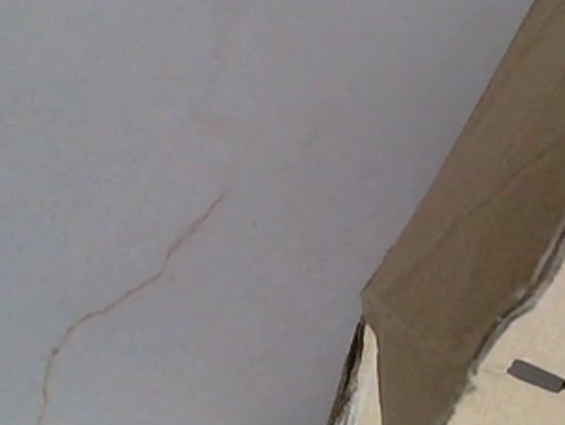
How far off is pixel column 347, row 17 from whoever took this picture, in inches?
I'd say 10.1 in.
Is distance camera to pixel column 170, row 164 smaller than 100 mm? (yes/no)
no
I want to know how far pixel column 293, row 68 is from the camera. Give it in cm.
25.1 cm from the camera.
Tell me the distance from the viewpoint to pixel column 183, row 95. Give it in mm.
Depth: 249 mm.
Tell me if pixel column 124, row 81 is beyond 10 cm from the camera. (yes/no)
yes
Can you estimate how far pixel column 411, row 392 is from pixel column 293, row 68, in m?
I get 0.190 m.
